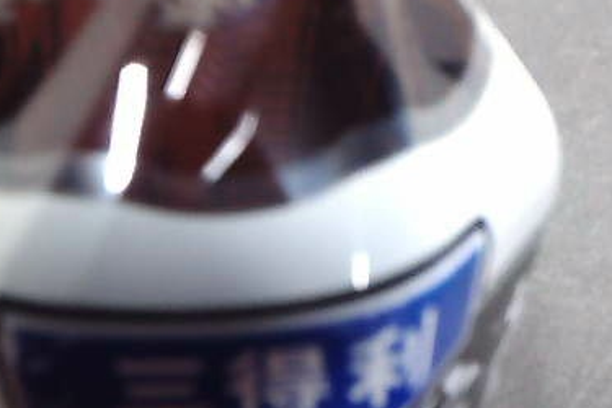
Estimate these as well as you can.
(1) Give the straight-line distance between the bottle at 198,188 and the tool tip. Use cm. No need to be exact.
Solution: 7
